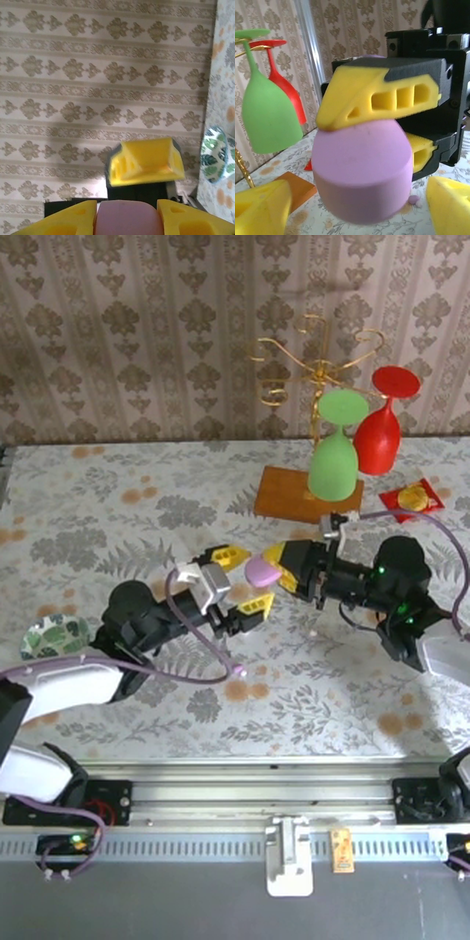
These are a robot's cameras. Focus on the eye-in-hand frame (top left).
Estimate the straight-line distance from the gripper tips to the case at pixel (126, 228).
A: 8.5 cm
B: 4.5 cm
C: 2.3 cm
D: 1.2 cm
C
